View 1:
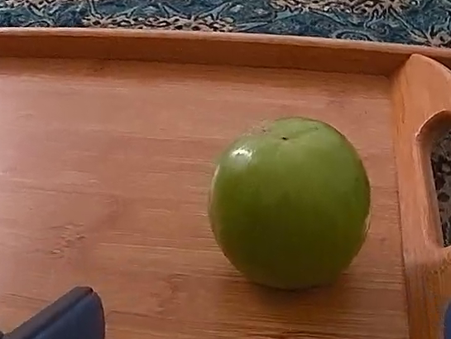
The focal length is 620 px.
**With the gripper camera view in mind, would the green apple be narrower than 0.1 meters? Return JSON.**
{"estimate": true}

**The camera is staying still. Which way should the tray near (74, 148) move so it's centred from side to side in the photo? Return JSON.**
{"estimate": "right"}

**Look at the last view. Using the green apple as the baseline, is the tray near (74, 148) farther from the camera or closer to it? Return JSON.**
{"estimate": "farther"}

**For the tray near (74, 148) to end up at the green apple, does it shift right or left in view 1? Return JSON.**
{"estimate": "right"}

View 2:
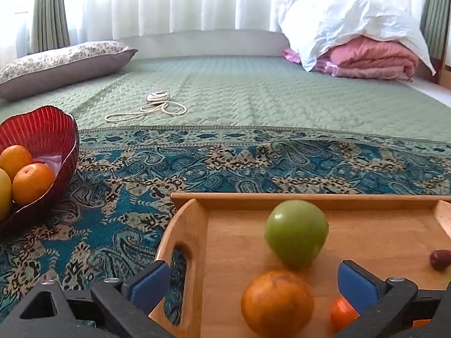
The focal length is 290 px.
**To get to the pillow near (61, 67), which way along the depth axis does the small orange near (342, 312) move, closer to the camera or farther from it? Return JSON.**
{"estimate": "farther"}

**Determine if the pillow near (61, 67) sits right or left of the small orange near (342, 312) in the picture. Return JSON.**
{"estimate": "left"}

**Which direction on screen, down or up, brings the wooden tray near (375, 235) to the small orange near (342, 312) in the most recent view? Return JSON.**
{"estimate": "down"}

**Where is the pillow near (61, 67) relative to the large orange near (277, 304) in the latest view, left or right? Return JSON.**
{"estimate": "left"}

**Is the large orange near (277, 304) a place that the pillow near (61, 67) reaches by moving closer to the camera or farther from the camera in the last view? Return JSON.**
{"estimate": "closer"}

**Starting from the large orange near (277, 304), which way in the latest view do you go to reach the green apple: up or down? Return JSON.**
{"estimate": "up"}

